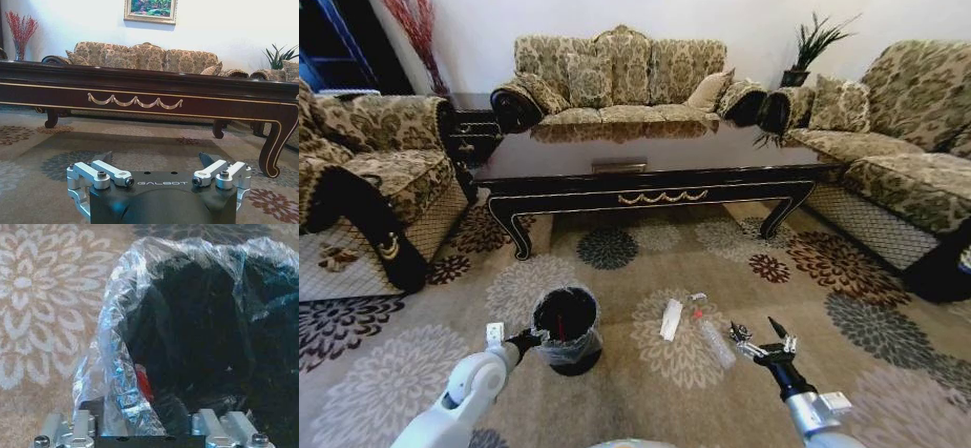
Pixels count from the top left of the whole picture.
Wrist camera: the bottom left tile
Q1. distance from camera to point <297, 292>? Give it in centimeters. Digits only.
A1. 29.6

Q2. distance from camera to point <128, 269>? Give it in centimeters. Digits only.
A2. 25.1

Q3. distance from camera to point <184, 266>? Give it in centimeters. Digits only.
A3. 28.2

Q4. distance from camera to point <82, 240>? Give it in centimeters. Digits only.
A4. 70.4

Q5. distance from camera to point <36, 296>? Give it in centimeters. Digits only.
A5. 57.3

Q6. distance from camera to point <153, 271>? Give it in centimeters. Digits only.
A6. 26.0

